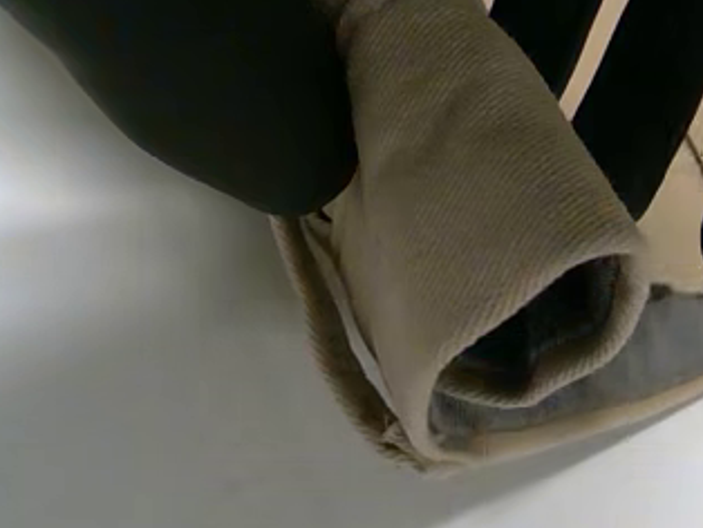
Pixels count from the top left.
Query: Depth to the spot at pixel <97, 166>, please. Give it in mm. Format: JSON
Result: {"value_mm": 170}
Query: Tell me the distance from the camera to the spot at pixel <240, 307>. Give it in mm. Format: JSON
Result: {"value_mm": 167}
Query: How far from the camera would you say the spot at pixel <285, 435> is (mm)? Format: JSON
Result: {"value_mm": 159}
